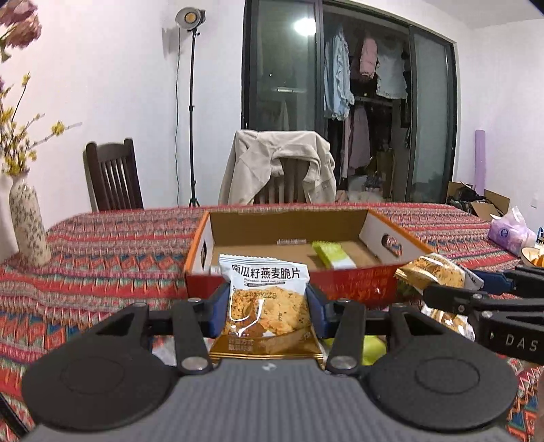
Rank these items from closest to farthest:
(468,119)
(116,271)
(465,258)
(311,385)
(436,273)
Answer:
(311,385) → (436,273) → (116,271) → (465,258) → (468,119)

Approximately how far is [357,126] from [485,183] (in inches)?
73.21

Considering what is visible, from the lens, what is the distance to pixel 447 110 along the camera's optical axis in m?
2.137

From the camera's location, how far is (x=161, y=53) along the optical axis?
4.468 ft

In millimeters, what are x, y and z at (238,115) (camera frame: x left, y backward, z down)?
(259, -1848, -822)

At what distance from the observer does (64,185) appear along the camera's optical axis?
59.5 cm

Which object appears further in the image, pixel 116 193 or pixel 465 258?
pixel 116 193

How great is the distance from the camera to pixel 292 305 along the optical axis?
141mm

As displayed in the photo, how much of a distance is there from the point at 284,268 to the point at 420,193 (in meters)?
2.919

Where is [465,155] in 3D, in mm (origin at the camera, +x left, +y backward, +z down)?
(-2206, -2221, -760)

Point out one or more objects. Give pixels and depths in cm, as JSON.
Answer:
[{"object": "upright oat crisp packet", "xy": [267, 303], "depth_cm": 14.2}, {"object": "open cardboard box", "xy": [361, 289], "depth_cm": 28.7}]

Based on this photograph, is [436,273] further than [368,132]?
No

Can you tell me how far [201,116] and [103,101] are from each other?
1.001 m

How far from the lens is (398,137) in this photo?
11.491ft

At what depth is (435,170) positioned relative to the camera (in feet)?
7.822

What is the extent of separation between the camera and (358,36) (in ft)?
7.382

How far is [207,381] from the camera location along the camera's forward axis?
1.97 inches

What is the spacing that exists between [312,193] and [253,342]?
47.71 inches
